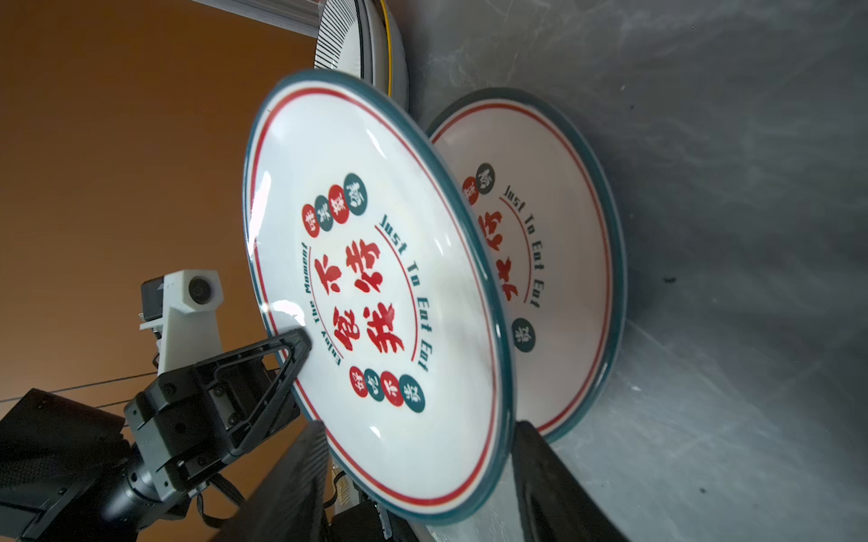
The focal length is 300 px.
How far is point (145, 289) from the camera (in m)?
0.236
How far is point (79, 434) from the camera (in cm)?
20.6
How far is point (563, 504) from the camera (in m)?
0.062
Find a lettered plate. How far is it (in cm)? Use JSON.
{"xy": [372, 268], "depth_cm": 14.2}
